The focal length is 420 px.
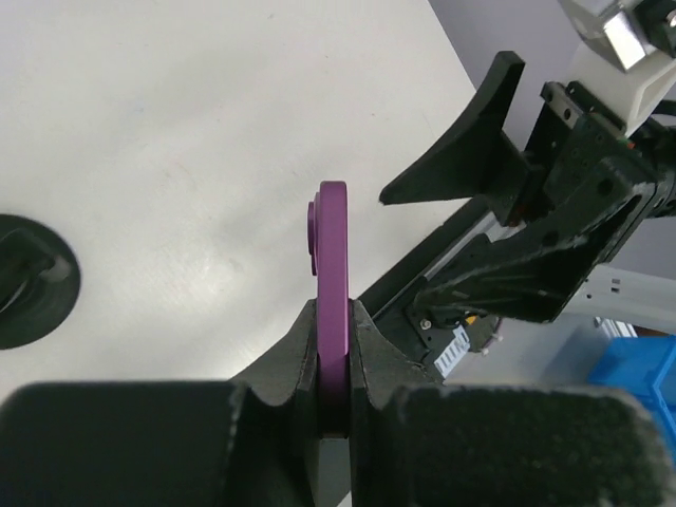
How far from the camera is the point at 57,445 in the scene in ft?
0.102

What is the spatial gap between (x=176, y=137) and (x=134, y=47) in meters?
0.099

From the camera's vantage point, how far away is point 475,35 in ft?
2.204

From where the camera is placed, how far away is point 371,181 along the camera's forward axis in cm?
54.8

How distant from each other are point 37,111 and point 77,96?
37 millimetres

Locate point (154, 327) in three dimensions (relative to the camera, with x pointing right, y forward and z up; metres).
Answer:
(-0.178, 0.397, -0.065)

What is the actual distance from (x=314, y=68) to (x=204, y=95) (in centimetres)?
15.2

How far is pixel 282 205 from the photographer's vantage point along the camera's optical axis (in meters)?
0.480

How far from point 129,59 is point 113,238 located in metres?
0.184

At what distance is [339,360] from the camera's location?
0.102 m

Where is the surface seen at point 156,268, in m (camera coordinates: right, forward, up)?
(-0.180, 0.404, -0.008)

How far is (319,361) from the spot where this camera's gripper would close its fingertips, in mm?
55

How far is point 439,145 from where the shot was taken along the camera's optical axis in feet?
0.925

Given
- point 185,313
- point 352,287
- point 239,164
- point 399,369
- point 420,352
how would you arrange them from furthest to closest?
point 420,352
point 352,287
point 239,164
point 185,313
point 399,369

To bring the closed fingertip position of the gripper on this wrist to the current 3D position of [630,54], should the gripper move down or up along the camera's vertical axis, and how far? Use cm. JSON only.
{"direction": "up", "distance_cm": 10.9}

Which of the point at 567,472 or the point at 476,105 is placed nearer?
the point at 567,472

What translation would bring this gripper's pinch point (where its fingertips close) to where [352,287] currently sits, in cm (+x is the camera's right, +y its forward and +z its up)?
(1.7, 36.2, -1.7)

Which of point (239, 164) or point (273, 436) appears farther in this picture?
point (239, 164)

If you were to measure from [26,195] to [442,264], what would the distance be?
0.484 metres

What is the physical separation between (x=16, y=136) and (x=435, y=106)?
520 mm

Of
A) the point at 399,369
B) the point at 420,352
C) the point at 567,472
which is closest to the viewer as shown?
the point at 567,472

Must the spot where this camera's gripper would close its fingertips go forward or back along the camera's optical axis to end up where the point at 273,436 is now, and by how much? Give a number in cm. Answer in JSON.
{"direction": "back", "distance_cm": 10.1}

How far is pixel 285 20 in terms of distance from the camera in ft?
1.683

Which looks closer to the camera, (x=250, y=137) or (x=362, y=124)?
(x=250, y=137)

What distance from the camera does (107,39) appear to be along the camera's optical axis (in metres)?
0.407

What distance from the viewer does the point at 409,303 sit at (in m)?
0.548

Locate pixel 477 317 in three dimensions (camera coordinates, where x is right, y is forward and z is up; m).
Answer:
(0.204, 0.611, -0.084)
